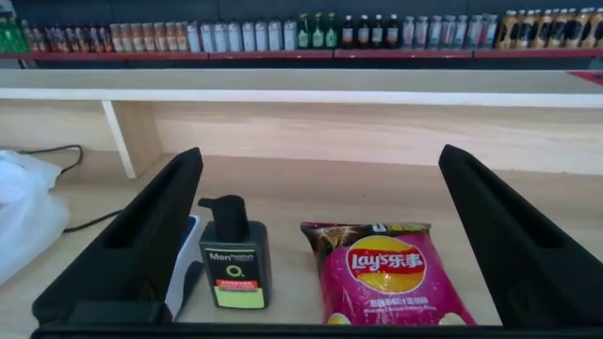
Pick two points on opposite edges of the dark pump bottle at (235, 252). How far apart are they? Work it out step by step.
Actual size ≈ 5.4 cm
Edge pixels: (203, 256), (267, 249)
Apparent size = √((267 - 203)² + (256 - 249)²) = 64 px
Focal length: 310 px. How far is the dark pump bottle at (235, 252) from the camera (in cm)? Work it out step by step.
Distance = focal length × actual size / apparent size = 310 × 5.4 / 64 = 26.2 cm
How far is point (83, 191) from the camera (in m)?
0.490
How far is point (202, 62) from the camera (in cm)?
189.7
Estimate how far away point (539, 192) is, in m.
0.435
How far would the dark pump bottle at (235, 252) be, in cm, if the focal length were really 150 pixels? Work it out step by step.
Distance = focal length × actual size / apparent size = 150 × 5.4 / 64 = 12.7 cm
